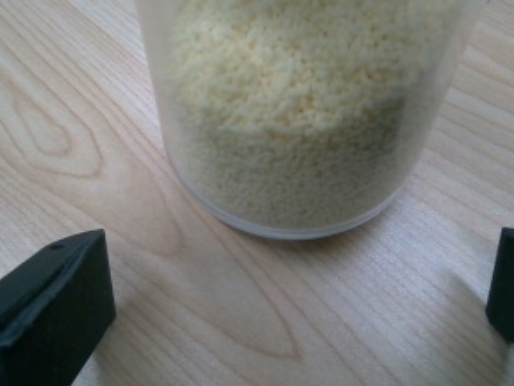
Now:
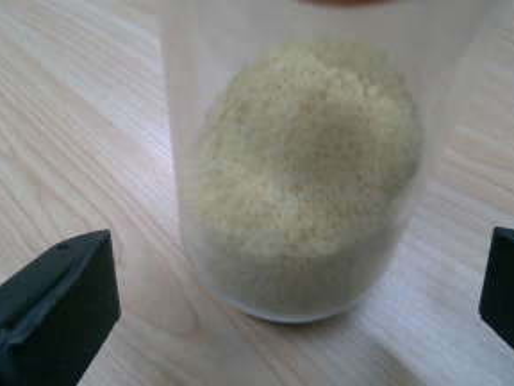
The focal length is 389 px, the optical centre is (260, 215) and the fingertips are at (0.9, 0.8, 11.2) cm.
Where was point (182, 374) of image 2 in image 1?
[162, 295]
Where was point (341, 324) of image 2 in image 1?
[346, 245]
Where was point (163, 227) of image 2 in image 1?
[150, 139]
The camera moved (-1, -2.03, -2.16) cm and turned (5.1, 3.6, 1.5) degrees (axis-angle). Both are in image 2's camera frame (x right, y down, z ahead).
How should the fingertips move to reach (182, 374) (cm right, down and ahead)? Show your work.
Same point in image 1: (162, 295)
Lens distortion: small
With the camera's turn undone = (162, 295) rotated by (-5.1, -3.6, -1.5) degrees = (136, 337)
Disparity in x = 136 - 182 = -46 px
Pixels from centre = 136 - 260 = -124 px
Depth = (focal length * move right - pixels from centre * move ahead) / disparity = (389 * (-1) - (-124) * (-2.16)) / (-46) = (-389 - 267.84) / (-46) = -656.84 / (-46) = 14.3 cm
Right of the camera = (x - centre x) * depth / focal length = (182 - 260) * 14.3 / 389 = -2.9 cm
Down from the camera = (y - centre y) * depth / focal length = (374 - 215) * 14.3 / 389 = 5.8 cm
From the fingertips = (right, down, depth) - fingertips = (-2.9, 5.8, 14.3) - (0.9, 0.8, 11.2) = (-3.8, 5.0, 3.1) cm
Would the fingertips close on that exact spot? no
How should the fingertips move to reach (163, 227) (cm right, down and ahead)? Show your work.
Same point in image 1: (150, 139)
Lens distortion: small
With the camera's turn undone = (150, 139) rotated by (-5.1, -3.6, -1.5) degrees = (123, 177)
Disparity in y = 177 - 227 = -50 px
Pixels from centre = 177 - 215 = -38 px
Depth = (focal length * move down - pixels from centre * move ahead) / disparity = (389 * (-2.03) - (-38) * (-2.16)) / (-50) = (-789.67 - 82.08) / (-50) = -871.75 / (-50) = 17.4 cm
Right of the camera = (x - centre x) * depth / focal length = (163 - 260) * 17.4 / 389 = -4.3 cm
Down from the camera = (y - centre y) * depth / focal length = (227 - 215) * 17.4 / 389 = 0.5 cm
From the fingertips = (right, down, depth) - fingertips = (-4.3, 0.5, 17.4) - (0.9, 0.8, 11.2) = (-5.2, -0.3, 6.2) cm
Would the fingertips close on that exact spot? no
